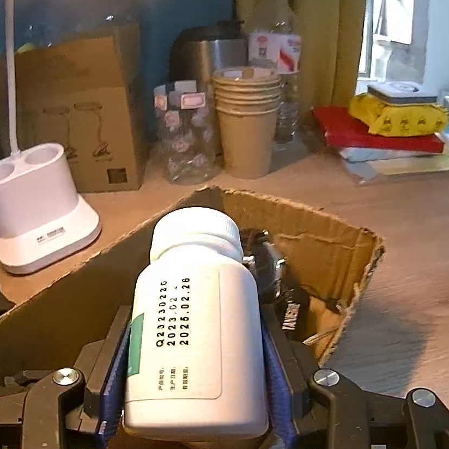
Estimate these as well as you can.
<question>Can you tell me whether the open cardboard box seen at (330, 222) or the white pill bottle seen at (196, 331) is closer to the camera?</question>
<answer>white pill bottle</answer>
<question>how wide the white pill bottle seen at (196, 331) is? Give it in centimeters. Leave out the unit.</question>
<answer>3.9</answer>
